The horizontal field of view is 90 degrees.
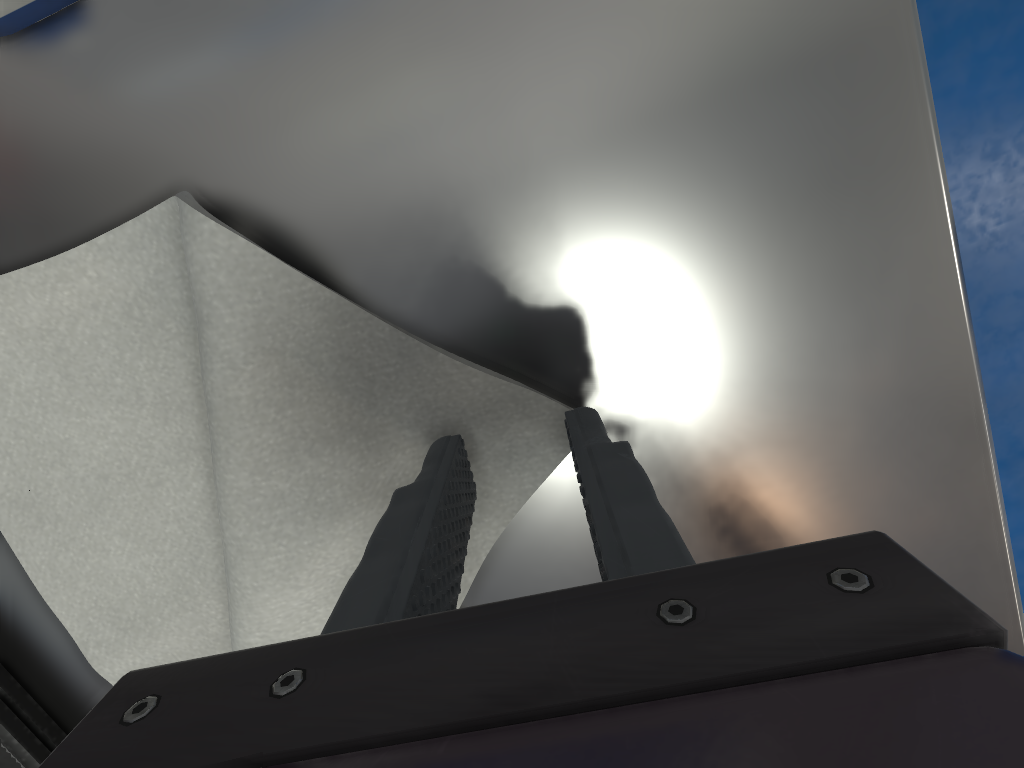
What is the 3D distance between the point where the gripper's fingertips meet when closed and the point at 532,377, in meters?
0.031

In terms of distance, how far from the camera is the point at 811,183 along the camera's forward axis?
178 mm

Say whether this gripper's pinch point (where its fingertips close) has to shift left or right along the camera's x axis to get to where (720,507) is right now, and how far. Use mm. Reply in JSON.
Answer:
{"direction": "right", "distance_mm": 82}

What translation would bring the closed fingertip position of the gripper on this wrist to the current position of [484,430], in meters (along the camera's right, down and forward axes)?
(-0.013, -0.007, 0.015)

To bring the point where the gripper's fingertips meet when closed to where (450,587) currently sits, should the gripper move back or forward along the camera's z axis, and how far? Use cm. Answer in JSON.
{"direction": "back", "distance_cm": 5.7}

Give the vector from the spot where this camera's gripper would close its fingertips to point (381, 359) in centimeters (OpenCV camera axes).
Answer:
(-5.1, -3.4, 0.7)

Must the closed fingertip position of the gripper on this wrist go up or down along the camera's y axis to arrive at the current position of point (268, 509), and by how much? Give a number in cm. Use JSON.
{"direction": "down", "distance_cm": 2.0}

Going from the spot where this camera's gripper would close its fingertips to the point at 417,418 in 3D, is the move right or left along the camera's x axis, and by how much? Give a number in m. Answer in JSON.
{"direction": "left", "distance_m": 0.039}

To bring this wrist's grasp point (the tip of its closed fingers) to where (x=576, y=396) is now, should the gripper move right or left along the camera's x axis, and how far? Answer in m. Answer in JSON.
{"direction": "right", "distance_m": 0.022}

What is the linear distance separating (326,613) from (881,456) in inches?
8.96

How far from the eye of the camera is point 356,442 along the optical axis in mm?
190

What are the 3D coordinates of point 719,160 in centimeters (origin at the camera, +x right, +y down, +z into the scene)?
(7.1, -7.6, 17.6)

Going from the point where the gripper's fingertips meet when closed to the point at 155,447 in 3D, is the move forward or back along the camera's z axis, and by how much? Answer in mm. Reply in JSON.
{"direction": "forward", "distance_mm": 19}

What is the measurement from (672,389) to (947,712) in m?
0.158

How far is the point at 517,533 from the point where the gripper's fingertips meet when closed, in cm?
4.9

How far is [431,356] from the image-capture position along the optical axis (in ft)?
0.623

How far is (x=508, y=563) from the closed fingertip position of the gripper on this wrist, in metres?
0.062

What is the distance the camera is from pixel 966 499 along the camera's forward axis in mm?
208

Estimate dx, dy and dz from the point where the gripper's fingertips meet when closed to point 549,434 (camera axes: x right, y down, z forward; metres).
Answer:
(0.012, -0.005, 0.014)

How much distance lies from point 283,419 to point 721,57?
191 mm
